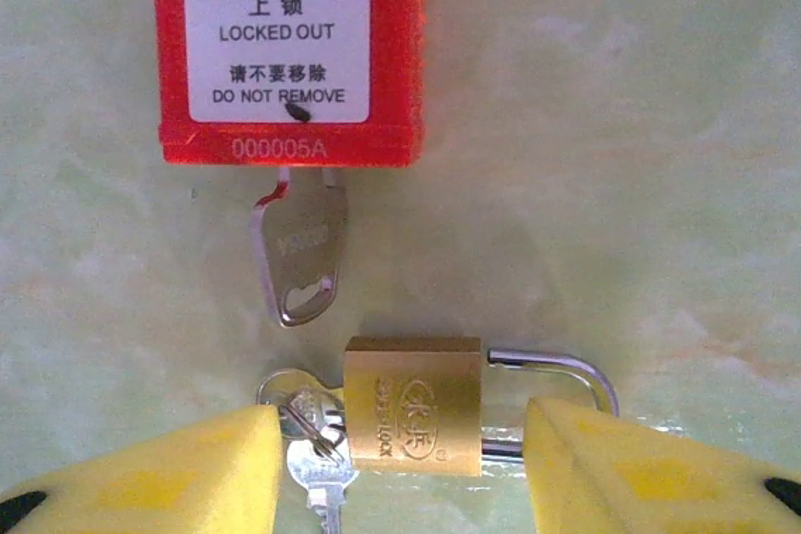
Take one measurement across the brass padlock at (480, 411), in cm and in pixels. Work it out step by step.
Real size ≈ 2.2 cm
Endpoints: (480, 345), (480, 471)
Size in pixels = 471 - 345 = 126 px
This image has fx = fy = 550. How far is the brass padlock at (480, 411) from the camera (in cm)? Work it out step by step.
Depth = focal length * real size / size in pixels = 550 * 2.2 / 126 = 9.6 cm
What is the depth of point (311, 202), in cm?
9.2
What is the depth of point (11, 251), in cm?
11.5
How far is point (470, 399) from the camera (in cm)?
9.5
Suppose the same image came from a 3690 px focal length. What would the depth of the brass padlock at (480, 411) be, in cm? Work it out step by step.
Depth = focal length * real size / size in pixels = 3690 * 2.2 / 126 = 64.4 cm
